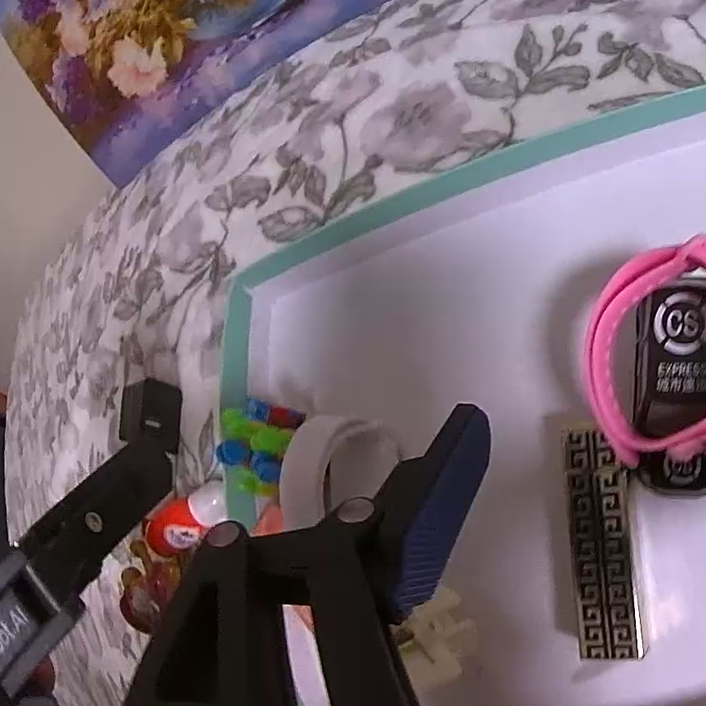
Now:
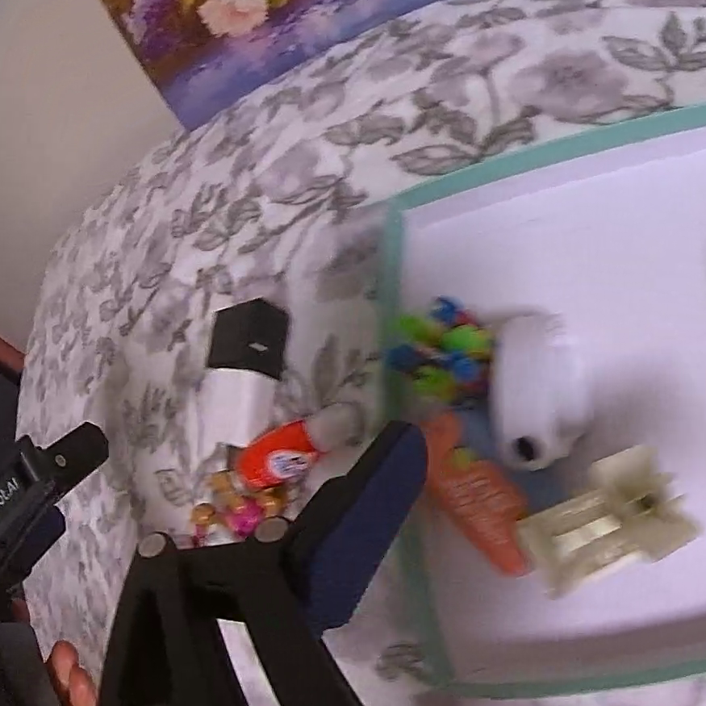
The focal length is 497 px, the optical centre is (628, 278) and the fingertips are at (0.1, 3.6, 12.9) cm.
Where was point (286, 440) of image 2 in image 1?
[177, 515]
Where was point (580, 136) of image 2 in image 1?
[409, 191]
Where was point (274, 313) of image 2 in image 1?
[164, 389]
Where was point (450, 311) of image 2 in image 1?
[262, 409]
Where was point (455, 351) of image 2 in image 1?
[261, 452]
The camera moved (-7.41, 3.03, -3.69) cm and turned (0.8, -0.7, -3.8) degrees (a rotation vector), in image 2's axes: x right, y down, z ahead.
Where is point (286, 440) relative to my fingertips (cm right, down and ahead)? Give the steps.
In image 1: (177, 515)
Lens distortion: too large to triangulate
Depth by eye ≈ 18.9 cm
Right of the camera ≈ -16.5 cm
Down from the camera ≈ 7.8 cm
Offset = (right, down, depth) - fingertips = (-16.5, 7.8, 18.9) - (0.1, 3.6, 12.9) = (-16.6, 4.2, 6.0) cm
If I closed now, would that point be between the fingertips? no
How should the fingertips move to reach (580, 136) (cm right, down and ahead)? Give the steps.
In image 1: (409, 191)
Lens distortion: too large to triangulate
Depth by eye ≈ 22.8 cm
Right of the camera ≈ -2.3 cm
Down from the camera ≈ -6.7 cm
Offset = (right, down, depth) - fingertips = (-2.3, -6.7, 22.8) - (0.1, 3.6, 12.9) = (-2.4, -10.3, 9.9) cm
If I closed now, would that point be between the fingertips? no
